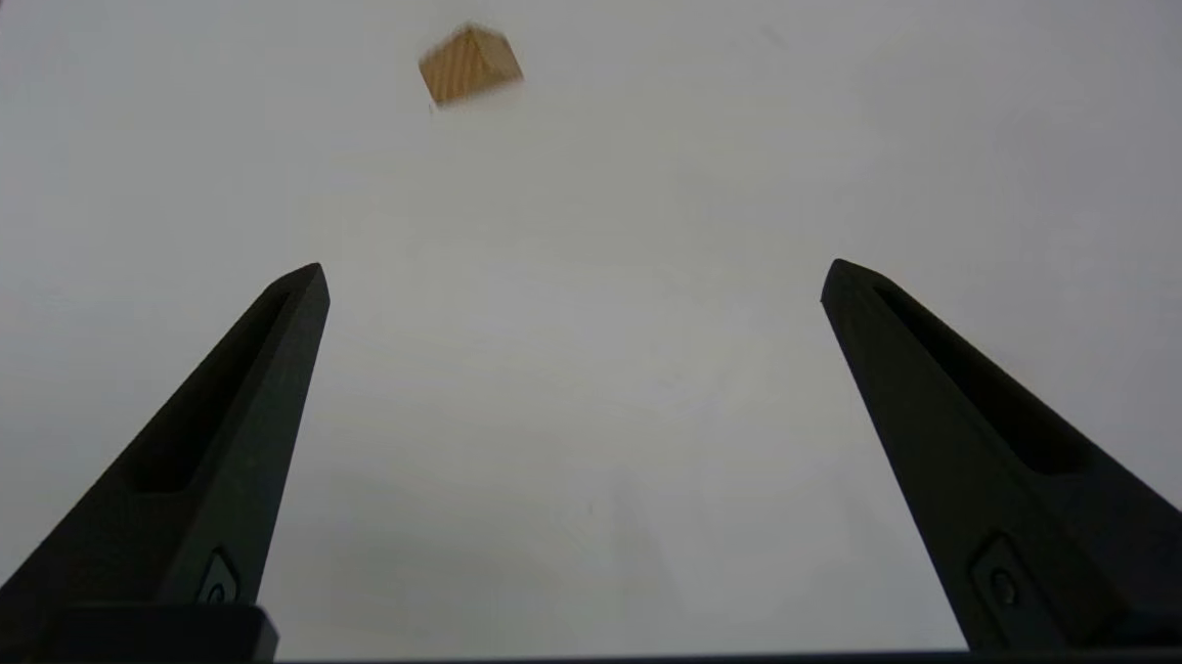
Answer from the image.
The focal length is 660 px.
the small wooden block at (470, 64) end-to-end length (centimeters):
5
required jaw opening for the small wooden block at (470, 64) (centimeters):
3
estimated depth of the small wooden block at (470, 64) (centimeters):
31
